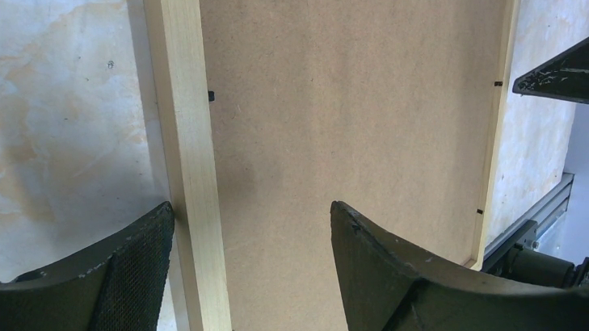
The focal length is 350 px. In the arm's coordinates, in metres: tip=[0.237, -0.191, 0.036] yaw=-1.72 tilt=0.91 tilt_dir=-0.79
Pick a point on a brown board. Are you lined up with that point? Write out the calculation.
Brown board: at (352, 56)
Spot straight below the gripper: (228, 200)
Error right in the picture: about 0.081 m
Error up in the picture: about 0.071 m
Picture right, in the arm's axes = (cos(yaw), sin(yaw)) = (cos(-1.72), sin(-1.72)) = (-0.149, -0.989)
Picture up, in the arm's axes = (-sin(yaw), cos(yaw)) = (0.989, -0.149)
Move = error right * picture right + error up * picture up = 0.081 * (-0.149, -0.989) + 0.071 * (0.989, -0.149) = (0.058, -0.091) m
New position = tip + move = (0.237, -0.191) + (0.058, -0.091) = (0.295, -0.282) m
Distance to move = sqrt(0.058^2 + (-0.091)^2) = 0.108 m
Lined up (within 0.02 m)? 0.108 >= 0.02, so no
